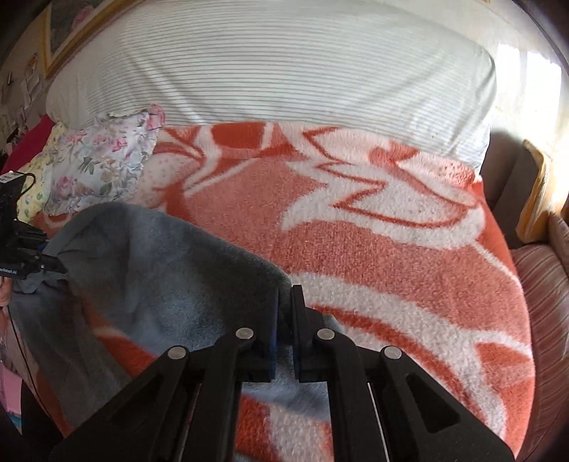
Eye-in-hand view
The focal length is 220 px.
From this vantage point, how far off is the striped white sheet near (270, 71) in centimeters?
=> approx. 34.1 centimetres
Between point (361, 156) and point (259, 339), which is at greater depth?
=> point (361, 156)
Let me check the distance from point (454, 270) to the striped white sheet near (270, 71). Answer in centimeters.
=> approx. 46.2 centimetres
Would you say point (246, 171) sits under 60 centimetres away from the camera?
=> yes
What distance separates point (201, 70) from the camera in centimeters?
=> approx. 33.8 centimetres
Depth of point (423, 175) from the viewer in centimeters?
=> approx. 37.4 centimetres
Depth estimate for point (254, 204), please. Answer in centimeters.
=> approx. 32.1 centimetres
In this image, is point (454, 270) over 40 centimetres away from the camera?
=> no
